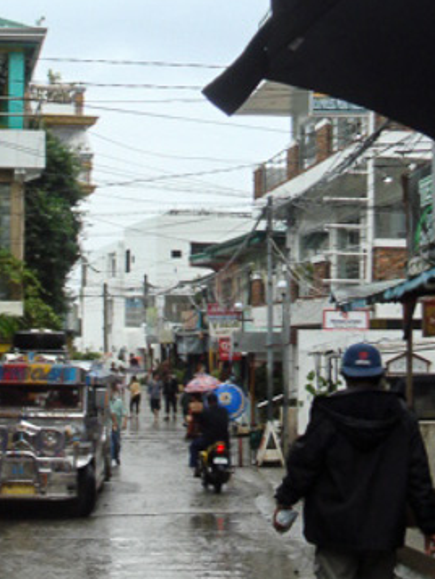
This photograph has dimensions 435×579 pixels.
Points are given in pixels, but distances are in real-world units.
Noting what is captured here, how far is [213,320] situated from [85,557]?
26.3 metres

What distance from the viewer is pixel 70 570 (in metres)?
13.3

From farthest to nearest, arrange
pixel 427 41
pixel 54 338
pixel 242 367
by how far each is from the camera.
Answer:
pixel 242 367 > pixel 54 338 > pixel 427 41

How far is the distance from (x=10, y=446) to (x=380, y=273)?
18765 millimetres

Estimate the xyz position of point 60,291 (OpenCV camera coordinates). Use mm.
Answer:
(-4868, 57, 44031)

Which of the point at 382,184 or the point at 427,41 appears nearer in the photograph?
the point at 427,41

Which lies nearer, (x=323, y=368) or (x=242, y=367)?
(x=323, y=368)

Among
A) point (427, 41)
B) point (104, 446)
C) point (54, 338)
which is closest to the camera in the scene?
point (427, 41)

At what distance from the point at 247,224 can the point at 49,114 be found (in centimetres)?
1990

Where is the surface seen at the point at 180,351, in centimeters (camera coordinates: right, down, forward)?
(-161, 272, 6220)

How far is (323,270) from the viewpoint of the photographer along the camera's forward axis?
136 ft

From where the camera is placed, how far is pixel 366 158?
28.3 meters

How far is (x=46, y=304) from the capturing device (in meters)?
41.8

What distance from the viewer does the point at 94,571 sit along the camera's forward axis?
520 inches

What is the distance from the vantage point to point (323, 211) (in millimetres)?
40567

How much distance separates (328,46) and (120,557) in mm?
10816

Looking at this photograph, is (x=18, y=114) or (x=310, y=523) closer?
(x=310, y=523)

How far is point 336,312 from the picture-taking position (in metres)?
24.3

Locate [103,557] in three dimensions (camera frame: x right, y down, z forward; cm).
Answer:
(-118, 276, 1442)

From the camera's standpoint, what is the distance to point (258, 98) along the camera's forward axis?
39.4 metres

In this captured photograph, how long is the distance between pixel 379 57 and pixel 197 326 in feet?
195

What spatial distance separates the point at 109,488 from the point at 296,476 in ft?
55.5

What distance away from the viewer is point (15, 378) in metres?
19.7
